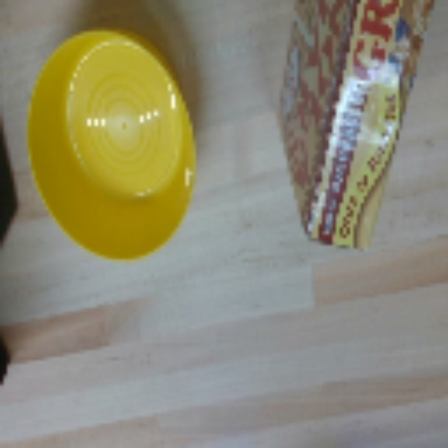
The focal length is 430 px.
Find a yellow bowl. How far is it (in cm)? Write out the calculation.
Location: (110, 141)
Opposite edges: (29, 145), (194, 145)
Span in the image = 194 - 29 = 165 px
Actual span ≈ 12.4 cm
Distance = focal length × actual span / span in the image = 430 × 12.4 / 165 = 32.3 cm
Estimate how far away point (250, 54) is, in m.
0.332
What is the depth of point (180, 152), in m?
0.344
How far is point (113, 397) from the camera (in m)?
0.445
